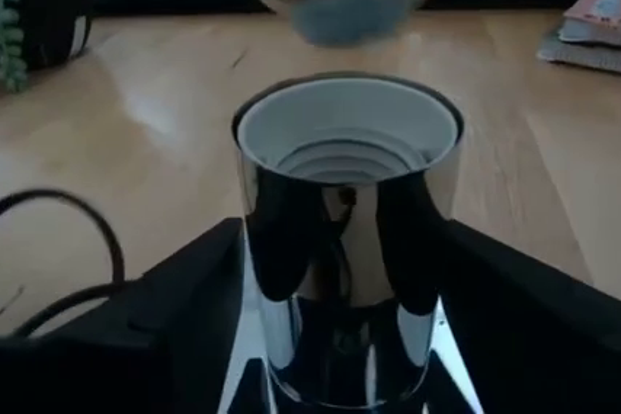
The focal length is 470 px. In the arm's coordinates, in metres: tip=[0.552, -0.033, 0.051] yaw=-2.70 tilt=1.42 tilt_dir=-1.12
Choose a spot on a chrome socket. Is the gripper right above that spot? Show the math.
Chrome socket: at (349, 132)
Spot straight below the gripper: (338, 238)
Offset right in the picture ~ 0.002 m
Offset up in the picture ~ 0.000 m
Picture right, in the arm's axes = (cos(yaw), sin(yaw)) = (cos(-2.70), sin(-2.70)) = (-0.904, -0.427)
Picture up, in the arm's axes = (-sin(yaw), cos(yaw)) = (0.427, -0.904)
Move = offset right * picture right + offset up * picture up = 0.002 * (-0.904, -0.427) + 0.000 * (0.427, -0.904) = (-0.002, -0.001) m
New position = tip + move = (0.552, -0.033) + (-0.002, -0.001) = (0.550, -0.034) m
Distance to move = sqrt((-0.002)**2 + (-0.001)**2) = 0.002 m
Lined up (within 0.02 m)? 0.002 < 0.02, so yes
